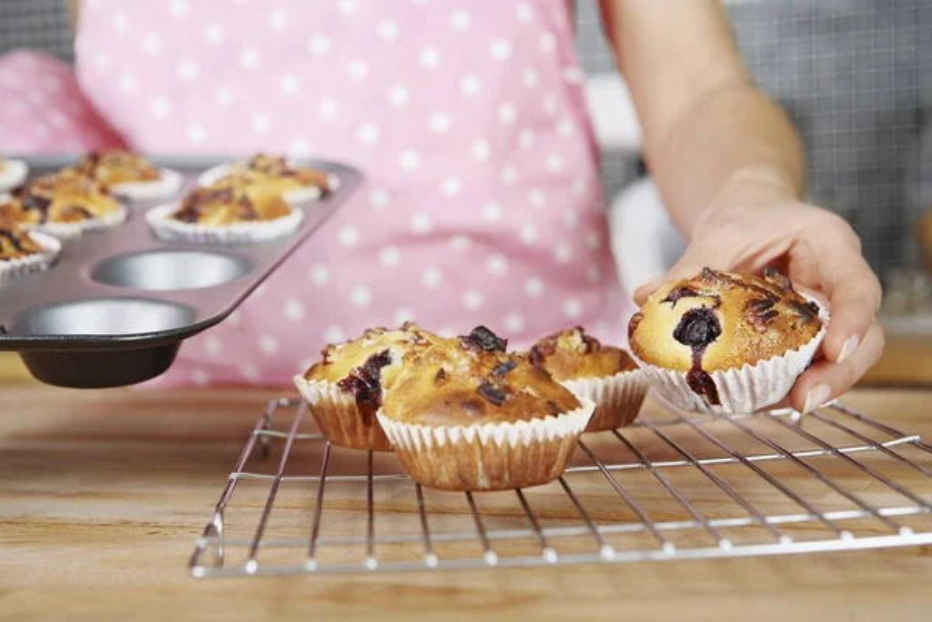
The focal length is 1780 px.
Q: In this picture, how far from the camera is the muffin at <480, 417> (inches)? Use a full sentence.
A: Measured from the camera, the muffin at <480, 417> is 25in away.
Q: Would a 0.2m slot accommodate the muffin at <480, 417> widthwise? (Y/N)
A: Y
